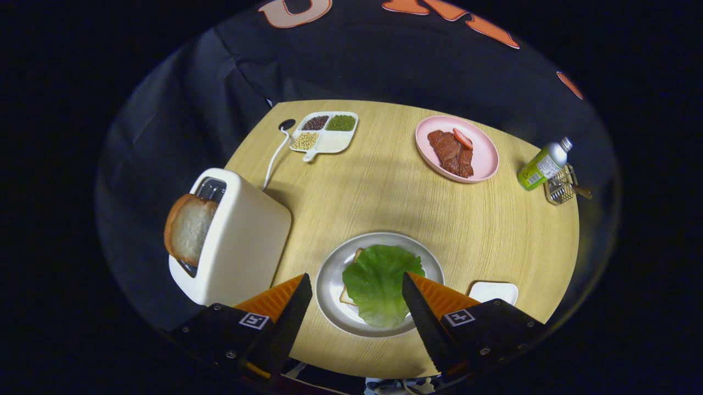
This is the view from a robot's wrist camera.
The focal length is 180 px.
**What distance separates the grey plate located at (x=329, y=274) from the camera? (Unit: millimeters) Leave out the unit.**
276

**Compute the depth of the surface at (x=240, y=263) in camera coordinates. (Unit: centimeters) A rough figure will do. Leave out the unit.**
20

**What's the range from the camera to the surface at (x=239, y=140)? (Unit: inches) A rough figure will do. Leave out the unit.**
31

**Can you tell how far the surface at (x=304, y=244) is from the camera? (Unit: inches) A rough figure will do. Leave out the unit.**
12

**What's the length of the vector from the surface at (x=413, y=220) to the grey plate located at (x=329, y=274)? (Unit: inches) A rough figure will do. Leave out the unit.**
7

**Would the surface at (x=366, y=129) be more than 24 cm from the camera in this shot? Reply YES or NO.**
YES

